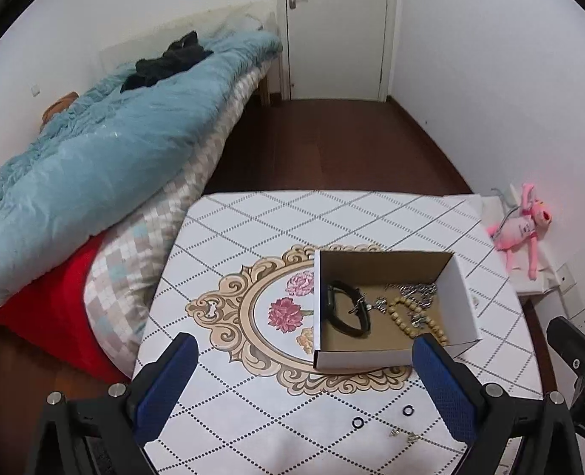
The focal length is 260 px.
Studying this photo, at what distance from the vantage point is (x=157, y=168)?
0.435m

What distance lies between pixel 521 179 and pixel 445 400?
1.054m

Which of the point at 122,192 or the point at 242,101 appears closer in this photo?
the point at 122,192

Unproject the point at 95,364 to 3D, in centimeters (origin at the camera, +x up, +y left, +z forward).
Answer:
(-22.1, 36.8, 33.5)

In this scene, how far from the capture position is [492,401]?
49mm

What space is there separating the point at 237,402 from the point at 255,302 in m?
0.130

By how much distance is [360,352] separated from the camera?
212 mm

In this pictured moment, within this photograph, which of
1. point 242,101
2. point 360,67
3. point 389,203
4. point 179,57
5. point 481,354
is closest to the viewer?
point 481,354

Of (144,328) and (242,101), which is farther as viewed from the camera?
(242,101)

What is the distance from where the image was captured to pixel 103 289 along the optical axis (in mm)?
315

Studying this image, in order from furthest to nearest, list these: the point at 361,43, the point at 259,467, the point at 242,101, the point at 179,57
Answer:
1. the point at 361,43
2. the point at 179,57
3. the point at 242,101
4. the point at 259,467

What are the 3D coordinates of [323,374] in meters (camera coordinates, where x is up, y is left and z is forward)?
(-0.153, -0.034, 0.262)

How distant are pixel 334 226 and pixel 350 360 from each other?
0.745ft

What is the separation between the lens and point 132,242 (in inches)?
14.97

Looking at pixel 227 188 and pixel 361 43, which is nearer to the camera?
pixel 227 188

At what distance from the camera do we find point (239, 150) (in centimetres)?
148.8

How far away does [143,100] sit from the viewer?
19.88 inches

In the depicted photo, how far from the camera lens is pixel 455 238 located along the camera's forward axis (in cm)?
38.5

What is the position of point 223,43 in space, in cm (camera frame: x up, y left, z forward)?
(124.8, 44.7, 128.3)

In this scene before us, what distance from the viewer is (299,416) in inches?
9.08

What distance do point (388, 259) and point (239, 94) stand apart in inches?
38.88

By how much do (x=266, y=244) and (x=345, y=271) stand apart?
13.4 cm

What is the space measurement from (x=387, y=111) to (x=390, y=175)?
3.338 feet
